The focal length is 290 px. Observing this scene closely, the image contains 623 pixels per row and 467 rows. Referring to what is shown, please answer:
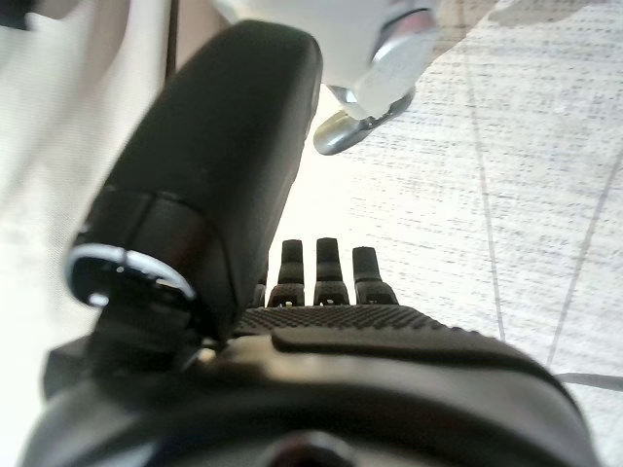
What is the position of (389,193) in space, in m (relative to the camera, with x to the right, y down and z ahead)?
(0.211, -0.080, 0.607)

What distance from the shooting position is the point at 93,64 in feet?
1.325

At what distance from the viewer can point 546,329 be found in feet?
1.897

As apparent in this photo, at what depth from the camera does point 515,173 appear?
1.693 ft

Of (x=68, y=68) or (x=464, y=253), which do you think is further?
(x=464, y=253)

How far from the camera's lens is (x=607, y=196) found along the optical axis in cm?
47.6

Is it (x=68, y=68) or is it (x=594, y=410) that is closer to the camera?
(x=68, y=68)

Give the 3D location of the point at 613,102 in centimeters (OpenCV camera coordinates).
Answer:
(49.9, -19.8, 43.5)

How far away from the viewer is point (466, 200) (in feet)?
1.833

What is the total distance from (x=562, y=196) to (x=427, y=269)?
258mm

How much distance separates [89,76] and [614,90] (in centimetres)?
77.2

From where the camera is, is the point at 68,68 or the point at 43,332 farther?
the point at 43,332

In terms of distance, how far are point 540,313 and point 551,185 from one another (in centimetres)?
25.5

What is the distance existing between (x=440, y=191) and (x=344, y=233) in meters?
0.213

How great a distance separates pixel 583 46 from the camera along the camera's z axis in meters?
0.427

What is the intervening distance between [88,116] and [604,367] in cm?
101.9

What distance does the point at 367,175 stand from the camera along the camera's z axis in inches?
24.04

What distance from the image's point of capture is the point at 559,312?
1.837 ft

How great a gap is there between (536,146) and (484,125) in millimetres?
90

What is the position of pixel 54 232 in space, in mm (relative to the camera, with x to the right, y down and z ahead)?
(-384, 1, 482)

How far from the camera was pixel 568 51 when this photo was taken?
43.6 centimetres
